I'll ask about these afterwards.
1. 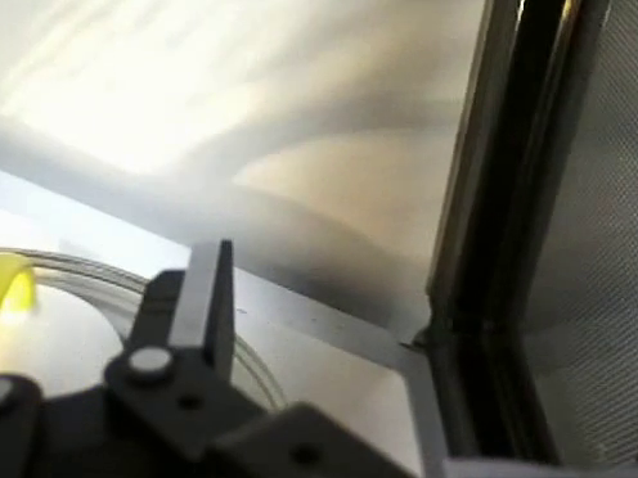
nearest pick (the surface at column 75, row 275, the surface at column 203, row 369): the surface at column 203, row 369
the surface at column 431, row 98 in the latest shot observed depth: 389 millimetres
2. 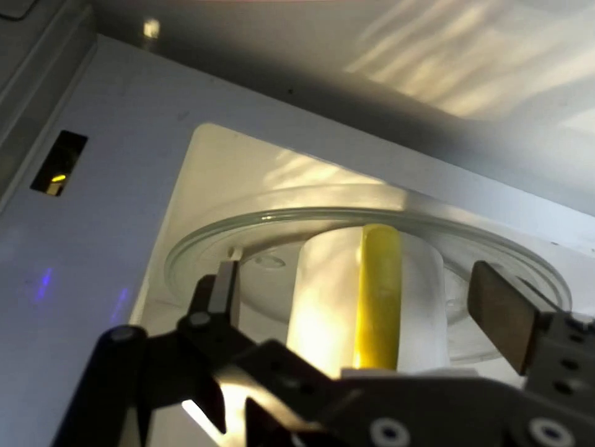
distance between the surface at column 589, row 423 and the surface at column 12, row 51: 174 millimetres
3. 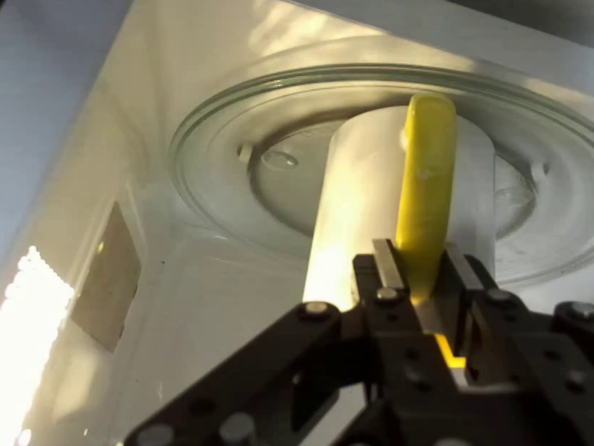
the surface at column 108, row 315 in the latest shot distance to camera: 258 millimetres
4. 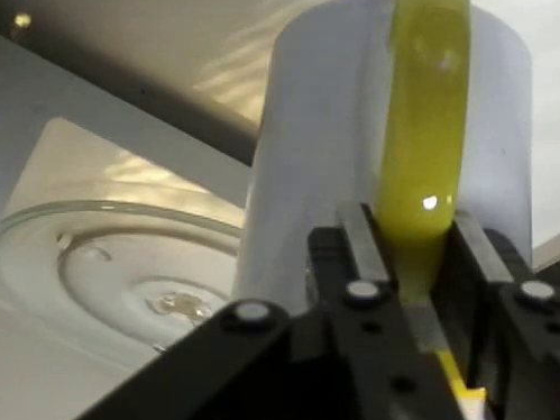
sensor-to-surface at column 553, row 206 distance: 423 millimetres
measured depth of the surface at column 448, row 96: 156 millimetres
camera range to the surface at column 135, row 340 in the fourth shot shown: 568 millimetres
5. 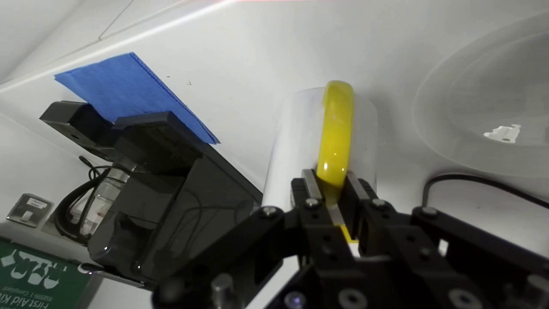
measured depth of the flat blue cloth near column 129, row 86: 444 millimetres
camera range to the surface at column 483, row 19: 201 millimetres
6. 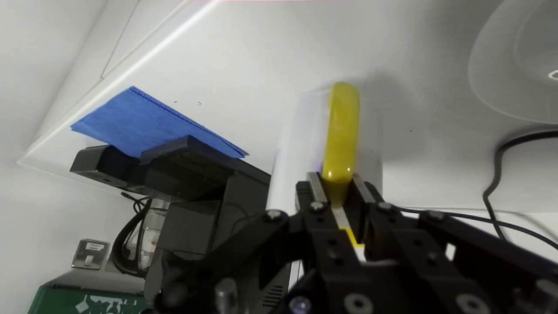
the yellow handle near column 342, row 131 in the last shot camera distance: 160 millimetres
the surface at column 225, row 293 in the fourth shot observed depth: 480 millimetres
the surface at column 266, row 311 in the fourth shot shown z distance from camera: 122 millimetres
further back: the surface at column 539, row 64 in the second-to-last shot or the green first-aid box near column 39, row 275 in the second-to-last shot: the green first-aid box near column 39, row 275 in the second-to-last shot
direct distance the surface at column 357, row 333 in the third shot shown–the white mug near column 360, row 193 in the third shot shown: 83 millimetres
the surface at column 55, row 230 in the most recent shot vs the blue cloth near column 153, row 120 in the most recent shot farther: the surface at column 55, row 230 in the most recent shot
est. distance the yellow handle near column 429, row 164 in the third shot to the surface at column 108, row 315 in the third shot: 186 millimetres
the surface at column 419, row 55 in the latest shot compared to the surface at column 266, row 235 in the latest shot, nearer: the surface at column 266, row 235 in the latest shot
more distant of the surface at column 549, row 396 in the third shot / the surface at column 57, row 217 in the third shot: the surface at column 57, row 217 in the third shot
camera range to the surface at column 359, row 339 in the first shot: 431 millimetres
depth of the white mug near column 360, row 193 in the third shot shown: 193 millimetres
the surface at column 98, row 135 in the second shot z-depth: 157 millimetres
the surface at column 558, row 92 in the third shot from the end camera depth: 354 millimetres
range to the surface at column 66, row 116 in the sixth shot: 507 millimetres
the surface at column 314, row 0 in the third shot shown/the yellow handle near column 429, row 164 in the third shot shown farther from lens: the surface at column 314, row 0 in the third shot shown
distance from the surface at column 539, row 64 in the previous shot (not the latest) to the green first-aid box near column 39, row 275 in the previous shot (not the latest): 1135 millimetres
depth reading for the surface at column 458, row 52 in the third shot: 190 millimetres
